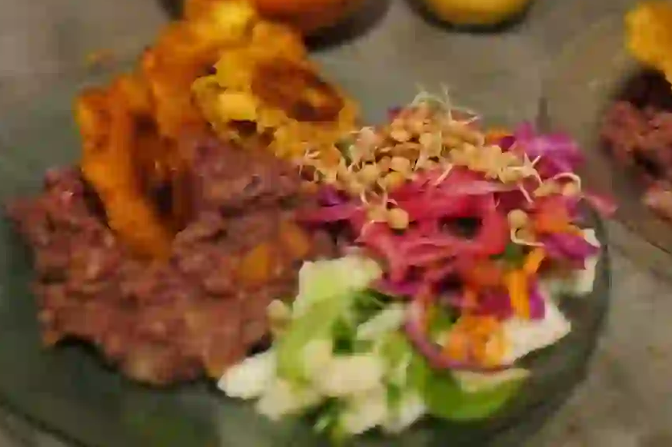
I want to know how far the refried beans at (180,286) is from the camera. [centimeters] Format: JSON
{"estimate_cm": 57.7}
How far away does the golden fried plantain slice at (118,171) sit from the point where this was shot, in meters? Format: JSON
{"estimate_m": 0.587}
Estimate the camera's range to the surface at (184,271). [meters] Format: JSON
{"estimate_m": 0.578}
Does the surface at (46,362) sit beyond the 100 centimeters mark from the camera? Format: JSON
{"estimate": false}
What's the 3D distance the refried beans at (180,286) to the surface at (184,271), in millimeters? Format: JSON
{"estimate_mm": 5}
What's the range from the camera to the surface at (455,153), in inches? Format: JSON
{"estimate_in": 24.3}
